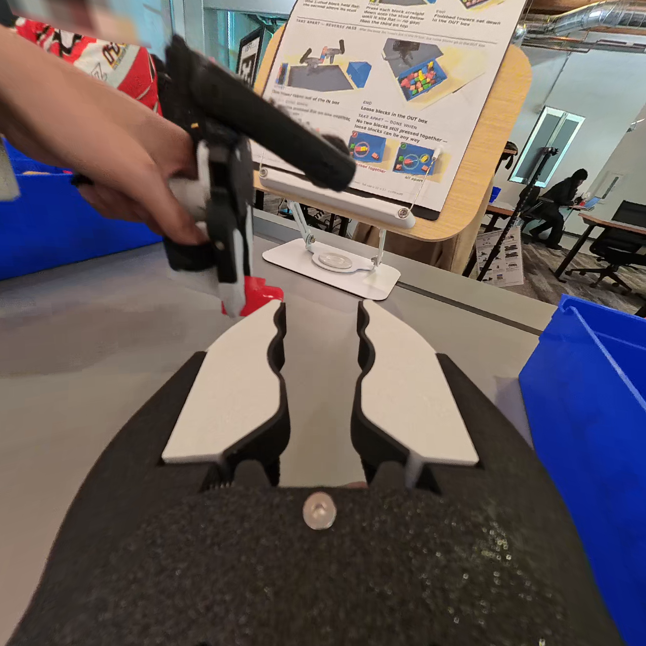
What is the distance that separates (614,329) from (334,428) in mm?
291

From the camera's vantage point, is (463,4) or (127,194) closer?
(127,194)

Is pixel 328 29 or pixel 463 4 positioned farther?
pixel 328 29

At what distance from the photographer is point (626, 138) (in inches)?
169.17

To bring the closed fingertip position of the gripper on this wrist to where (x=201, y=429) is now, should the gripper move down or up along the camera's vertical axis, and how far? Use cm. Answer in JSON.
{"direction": "down", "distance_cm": 3.6}

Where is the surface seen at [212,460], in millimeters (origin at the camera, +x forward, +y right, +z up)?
(61, -25, -31)

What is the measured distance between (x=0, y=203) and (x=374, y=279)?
45.0 centimetres

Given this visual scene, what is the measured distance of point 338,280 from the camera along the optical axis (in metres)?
0.44

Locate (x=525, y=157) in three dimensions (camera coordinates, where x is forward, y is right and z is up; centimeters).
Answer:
(134.6, 100.5, 82.3)

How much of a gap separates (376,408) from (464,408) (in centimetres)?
2.4

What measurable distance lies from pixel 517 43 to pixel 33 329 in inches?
256.25

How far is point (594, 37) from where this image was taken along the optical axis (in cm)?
393.0

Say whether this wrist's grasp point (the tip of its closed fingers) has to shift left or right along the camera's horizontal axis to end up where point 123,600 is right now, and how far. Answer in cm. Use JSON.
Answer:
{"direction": "left", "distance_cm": 2.8}

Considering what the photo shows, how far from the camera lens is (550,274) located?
3607 mm

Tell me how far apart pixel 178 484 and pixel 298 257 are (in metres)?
0.46

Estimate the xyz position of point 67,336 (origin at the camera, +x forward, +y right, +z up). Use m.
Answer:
(0.240, -0.227, -0.012)

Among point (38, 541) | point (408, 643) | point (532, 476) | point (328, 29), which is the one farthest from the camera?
point (328, 29)

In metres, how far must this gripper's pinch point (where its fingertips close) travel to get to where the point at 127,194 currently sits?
0.15

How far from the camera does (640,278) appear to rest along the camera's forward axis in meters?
4.07

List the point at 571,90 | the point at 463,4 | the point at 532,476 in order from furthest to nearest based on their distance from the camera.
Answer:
the point at 571,90
the point at 463,4
the point at 532,476

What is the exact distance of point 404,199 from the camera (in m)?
0.33

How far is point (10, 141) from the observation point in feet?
0.54

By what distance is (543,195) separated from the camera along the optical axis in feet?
14.64

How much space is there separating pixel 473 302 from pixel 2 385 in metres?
0.57

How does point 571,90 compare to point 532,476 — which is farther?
point 571,90

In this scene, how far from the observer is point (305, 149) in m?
0.18

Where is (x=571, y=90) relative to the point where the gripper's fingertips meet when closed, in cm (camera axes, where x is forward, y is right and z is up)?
(423.3, 401.9, 374.2)
